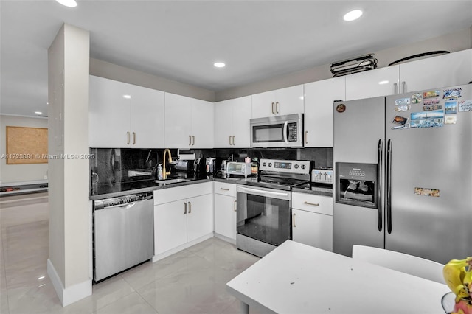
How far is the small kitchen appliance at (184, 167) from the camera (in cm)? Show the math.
Edges: (174, 167), (194, 167)
Real size ≈ 32.0 cm
Apparent size = 194 − 174 = 20 px
Focal length ≈ 220 px
Depth = focal length × real size / apparent size = 220 × 32.0 / 20 = 352.0 cm
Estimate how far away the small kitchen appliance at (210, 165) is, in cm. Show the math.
Edges: (211, 157), (209, 175)
Real size ≈ 30.0 cm
Apparent size = √((211 − 209)² + (175 − 157)²) = 18 px
Depth = focal length × real size / apparent size = 220 × 30.0 / 18 = 366.7 cm
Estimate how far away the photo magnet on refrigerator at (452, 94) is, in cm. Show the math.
Edges: (442, 95), (461, 92)
Real size ≈ 13.0 cm
Apparent size = √((461 − 442)² + (95 − 92)²) = 19 px
Depth = focal length × real size / apparent size = 220 × 13.0 / 19 = 150.5 cm
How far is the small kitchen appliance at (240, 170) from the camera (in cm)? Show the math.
Edges: (225, 169), (251, 169)
Real size ≈ 38.2 cm
Apparent size = 251 − 225 = 26 px
Depth = focal length × real size / apparent size = 220 × 38.2 / 26 = 323.2 cm
